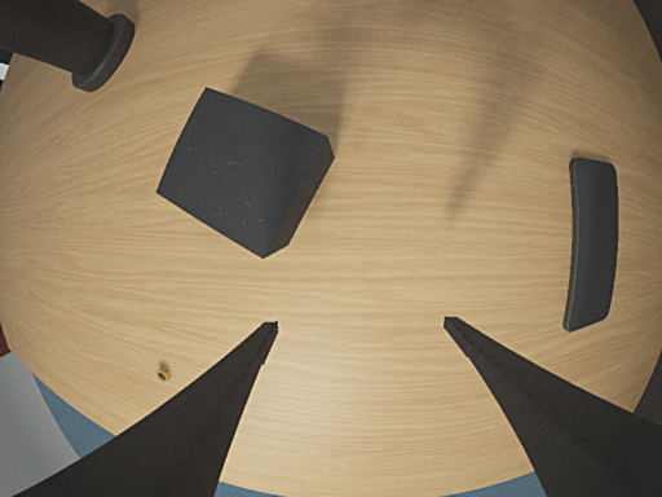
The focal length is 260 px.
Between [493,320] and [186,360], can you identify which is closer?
[493,320]

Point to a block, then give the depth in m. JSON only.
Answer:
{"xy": [246, 171], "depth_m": 0.109}

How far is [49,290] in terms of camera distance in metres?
0.196

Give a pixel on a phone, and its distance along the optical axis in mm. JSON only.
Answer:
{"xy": [592, 242], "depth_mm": 133}

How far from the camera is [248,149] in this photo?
0.352ft

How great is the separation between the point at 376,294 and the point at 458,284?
5.4 cm

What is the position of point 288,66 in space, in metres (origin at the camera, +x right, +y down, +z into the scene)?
(-0.028, -0.121, 0.144)

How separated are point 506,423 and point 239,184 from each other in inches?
11.32

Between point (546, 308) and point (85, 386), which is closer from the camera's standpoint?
point (546, 308)

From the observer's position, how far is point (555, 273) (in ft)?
0.485

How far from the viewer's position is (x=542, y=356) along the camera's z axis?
15.7 cm

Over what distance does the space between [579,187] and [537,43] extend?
12.5cm

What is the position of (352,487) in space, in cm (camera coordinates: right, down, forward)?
(2.2, 24.7, 19.2)

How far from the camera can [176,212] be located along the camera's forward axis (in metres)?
0.164

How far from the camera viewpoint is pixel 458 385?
166 millimetres

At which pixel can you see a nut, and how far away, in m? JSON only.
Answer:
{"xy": [163, 374], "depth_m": 0.180}

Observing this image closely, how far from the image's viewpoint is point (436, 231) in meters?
0.152

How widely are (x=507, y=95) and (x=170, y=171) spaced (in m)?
0.218

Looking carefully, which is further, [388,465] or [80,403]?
[80,403]

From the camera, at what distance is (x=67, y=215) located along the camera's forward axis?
0.177m
